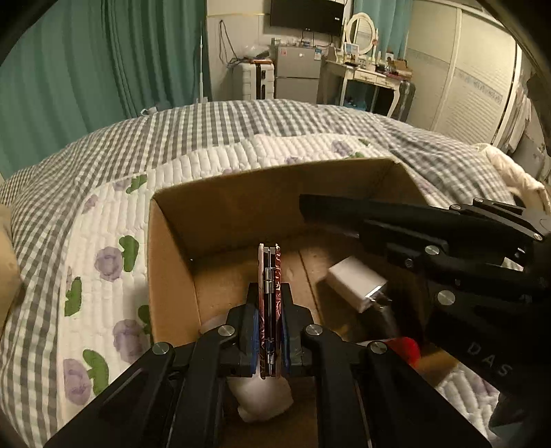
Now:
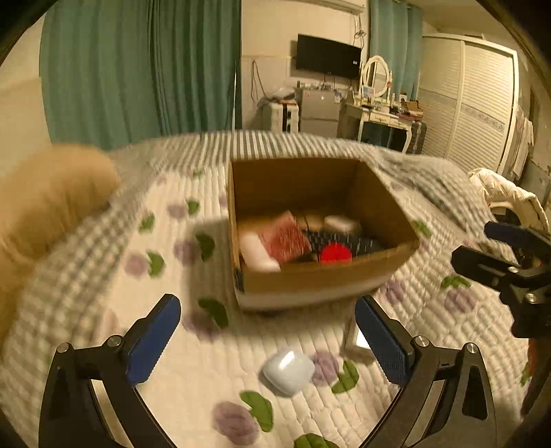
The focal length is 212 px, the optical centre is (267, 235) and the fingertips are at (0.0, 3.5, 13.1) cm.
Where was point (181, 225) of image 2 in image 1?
[117, 289]
